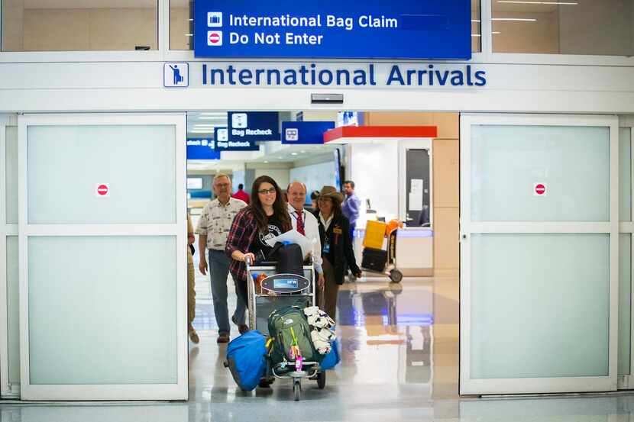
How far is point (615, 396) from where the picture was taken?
629cm

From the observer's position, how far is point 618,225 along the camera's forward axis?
21.1 ft

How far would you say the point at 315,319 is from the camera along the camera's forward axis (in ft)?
19.8

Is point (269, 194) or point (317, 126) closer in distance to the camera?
point (269, 194)

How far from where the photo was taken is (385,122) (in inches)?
628

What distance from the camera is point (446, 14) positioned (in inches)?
238

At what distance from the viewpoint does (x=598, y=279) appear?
6.43 meters

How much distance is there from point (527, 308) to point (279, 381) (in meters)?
2.12

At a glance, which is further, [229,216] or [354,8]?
[229,216]

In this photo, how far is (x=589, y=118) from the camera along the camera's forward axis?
6.38 metres

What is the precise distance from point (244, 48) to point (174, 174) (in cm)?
107

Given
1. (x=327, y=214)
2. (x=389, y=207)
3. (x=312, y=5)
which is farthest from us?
(x=389, y=207)

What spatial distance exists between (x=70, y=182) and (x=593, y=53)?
4.18m

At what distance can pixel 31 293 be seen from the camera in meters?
6.09

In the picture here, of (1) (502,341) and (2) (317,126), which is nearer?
(1) (502,341)

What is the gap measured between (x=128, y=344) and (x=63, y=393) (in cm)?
60

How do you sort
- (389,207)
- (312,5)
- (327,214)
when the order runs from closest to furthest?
(312,5), (327,214), (389,207)

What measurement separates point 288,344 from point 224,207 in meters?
2.94

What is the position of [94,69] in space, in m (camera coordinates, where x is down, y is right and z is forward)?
(-1.06, -1.66, 6.00)

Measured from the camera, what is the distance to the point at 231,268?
686cm

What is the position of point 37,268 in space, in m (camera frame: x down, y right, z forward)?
(0.43, -2.11, 6.08)

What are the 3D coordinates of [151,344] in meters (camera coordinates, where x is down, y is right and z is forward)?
(1.01, -1.25, 6.09)

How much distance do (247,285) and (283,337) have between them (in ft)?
2.57
